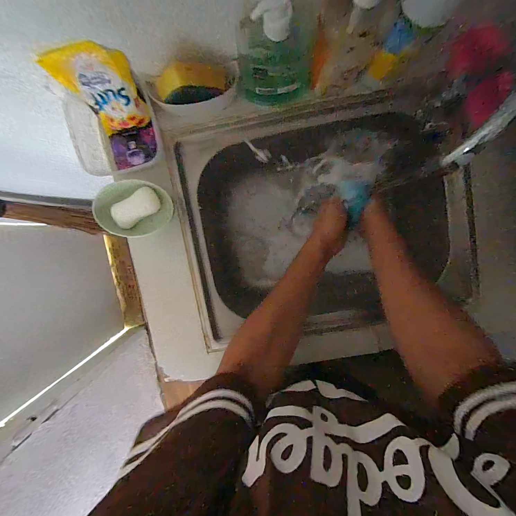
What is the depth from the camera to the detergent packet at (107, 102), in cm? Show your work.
Edges: (64, 44), (152, 161)
Physical size across the line of sight ≈ 21.6 cm
Size in the image = √((152 - 64)² + (161 - 44)²) = 146 px
Focal length ≈ 240 px
Depth = focal length · physical size / size in the image = 240 · 21.6 / 146 = 35.5 cm
